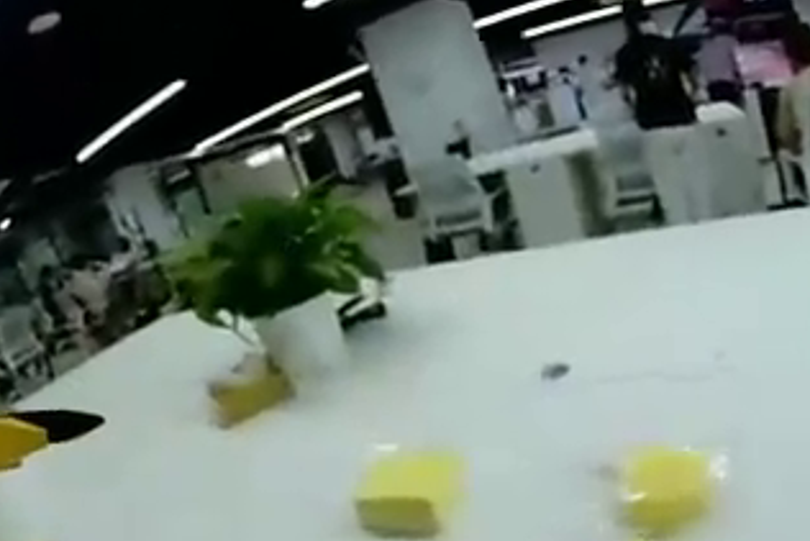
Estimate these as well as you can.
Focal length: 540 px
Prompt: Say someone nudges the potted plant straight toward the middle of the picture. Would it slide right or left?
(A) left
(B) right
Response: B

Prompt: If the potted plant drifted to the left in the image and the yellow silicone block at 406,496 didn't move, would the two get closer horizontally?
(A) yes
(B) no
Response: B

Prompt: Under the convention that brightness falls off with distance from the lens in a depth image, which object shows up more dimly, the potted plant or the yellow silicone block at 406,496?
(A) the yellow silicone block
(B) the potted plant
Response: B

